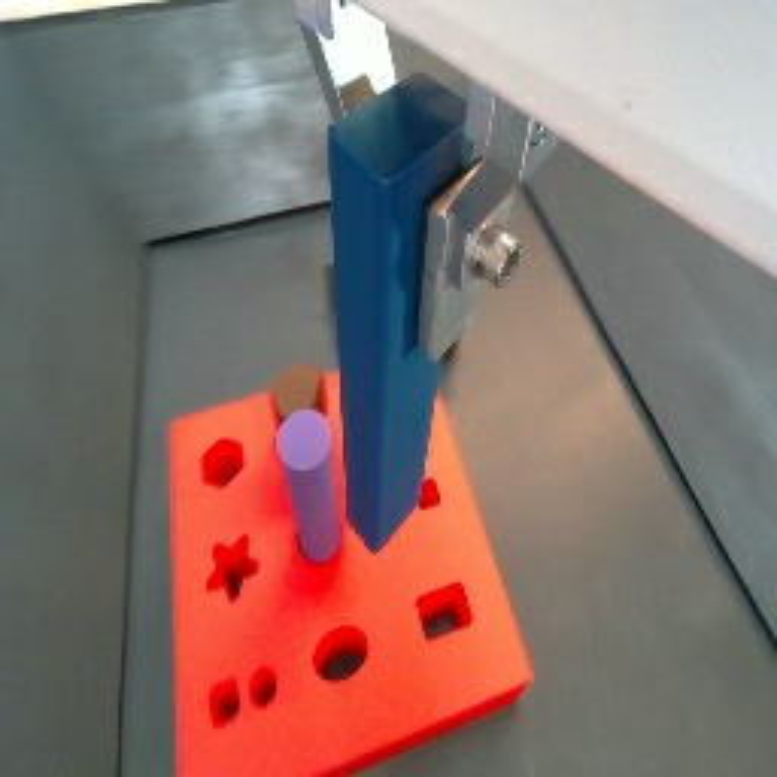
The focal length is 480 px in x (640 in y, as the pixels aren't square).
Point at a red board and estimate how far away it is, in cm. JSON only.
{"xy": [286, 666], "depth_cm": 31.9}
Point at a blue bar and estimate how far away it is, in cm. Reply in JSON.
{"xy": [390, 159], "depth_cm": 11.0}
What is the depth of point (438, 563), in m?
0.352
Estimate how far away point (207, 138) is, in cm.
58.3
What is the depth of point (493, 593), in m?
0.342
